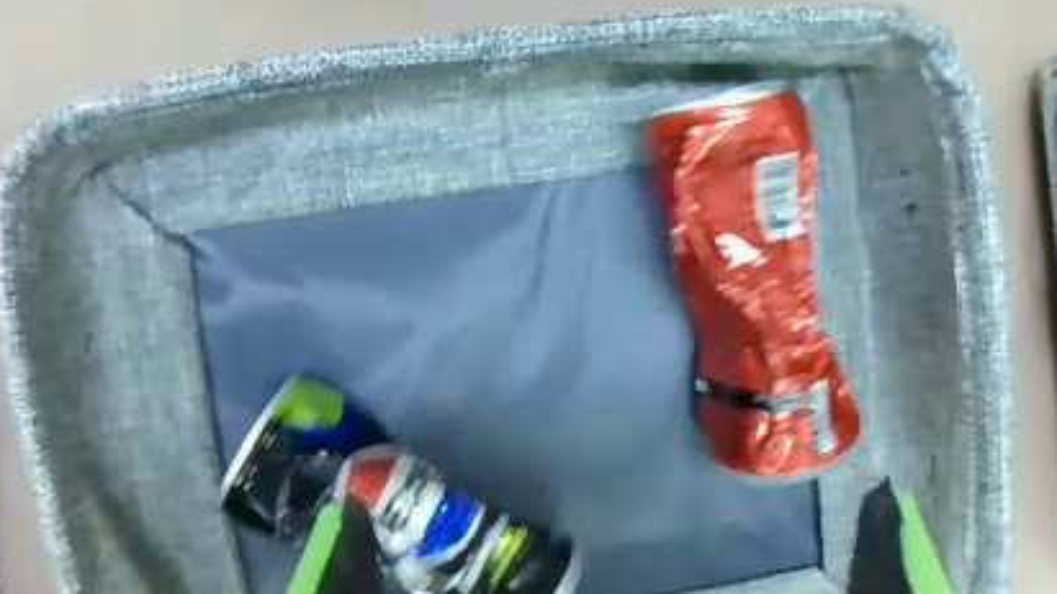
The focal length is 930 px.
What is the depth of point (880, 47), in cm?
26.8
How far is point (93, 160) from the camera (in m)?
0.258
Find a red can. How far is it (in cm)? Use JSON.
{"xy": [736, 165], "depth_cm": 27.4}
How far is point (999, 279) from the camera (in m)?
0.265
